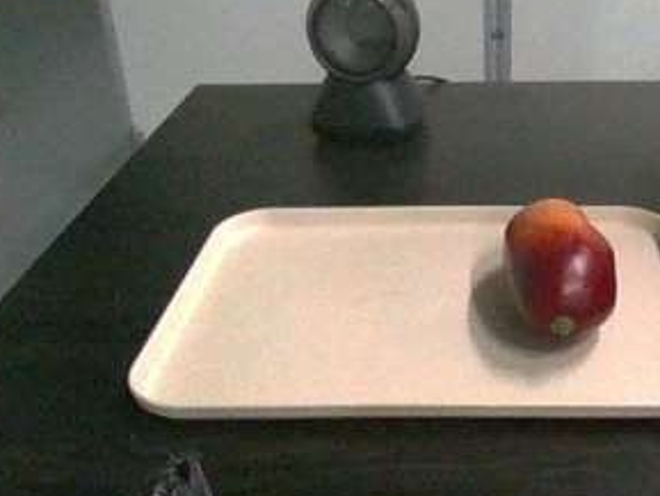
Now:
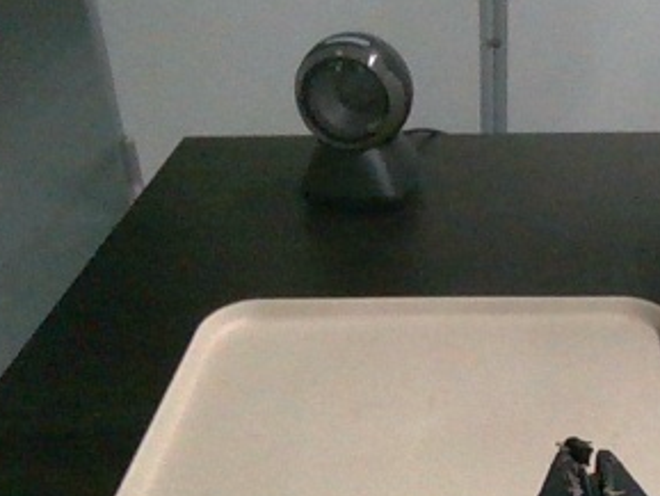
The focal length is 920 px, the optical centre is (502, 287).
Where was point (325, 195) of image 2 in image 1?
[333, 127]
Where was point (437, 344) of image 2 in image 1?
[442, 247]
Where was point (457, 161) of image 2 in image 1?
[462, 103]
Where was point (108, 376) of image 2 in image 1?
[126, 272]
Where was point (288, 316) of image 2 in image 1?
[299, 225]
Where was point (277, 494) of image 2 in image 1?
[289, 365]
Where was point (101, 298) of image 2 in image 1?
[119, 211]
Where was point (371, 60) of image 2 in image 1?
out of view
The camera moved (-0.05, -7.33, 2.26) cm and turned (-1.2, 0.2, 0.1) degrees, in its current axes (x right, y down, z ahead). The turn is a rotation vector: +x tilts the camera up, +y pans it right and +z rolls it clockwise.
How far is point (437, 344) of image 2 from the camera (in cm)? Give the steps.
Match in image 1: (442, 247)
Lens distortion: small
Without the rotation = (442, 247) rotated by (1.2, -0.2, -0.1) degrees = (439, 228)
Parallax in y = 228 - 344 = -116 px
Pixels from centre = 228 - 287 = -59 px
Depth = (focal length * move down - pixels from centre * move ahead) / parallax = (920 * (-7.33) - (-59) * 2.26) / (-116) = (-6743.6 - (-133.34)) / (-116) = -6610.26 / (-116) = 57.0 cm
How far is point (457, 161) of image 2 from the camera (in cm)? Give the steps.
Match in image 1: (462, 103)
Lens distortion: small
Without the rotation = (462, 103) rotated by (1.2, -0.2, -0.1) degrees = (458, 83)
Parallax in y = 83 - 161 = -78 px
Pixels from centre = 83 - 287 = -204 px
Depth = (focal length * move down - pixels from centre * move ahead) / parallax = (920 * (-7.33) - (-204) * 2.26) / (-78) = (-6743.6 - (-461.04)) / (-78) = -6282.56 / (-78) = 80.5 cm
